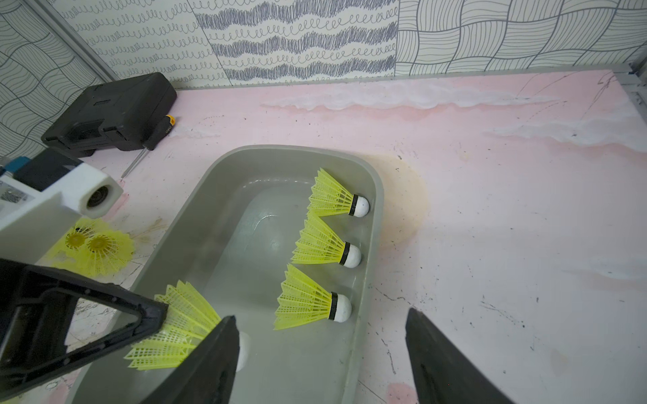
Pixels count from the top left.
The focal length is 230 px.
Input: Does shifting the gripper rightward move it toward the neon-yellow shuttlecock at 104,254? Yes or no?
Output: no
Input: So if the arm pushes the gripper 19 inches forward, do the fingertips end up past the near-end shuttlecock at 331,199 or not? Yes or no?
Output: yes
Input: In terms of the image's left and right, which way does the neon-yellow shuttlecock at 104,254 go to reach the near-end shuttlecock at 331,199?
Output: right
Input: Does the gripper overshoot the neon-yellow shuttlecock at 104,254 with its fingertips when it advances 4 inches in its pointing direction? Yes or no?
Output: no
